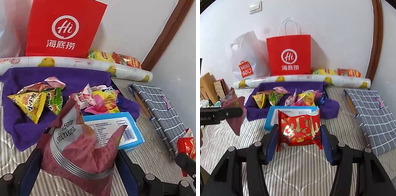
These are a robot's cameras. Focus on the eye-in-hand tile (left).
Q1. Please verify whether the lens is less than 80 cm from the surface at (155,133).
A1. yes

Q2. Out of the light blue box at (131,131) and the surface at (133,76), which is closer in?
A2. the light blue box at (131,131)

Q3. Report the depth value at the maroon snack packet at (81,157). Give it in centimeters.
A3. 7.8 cm

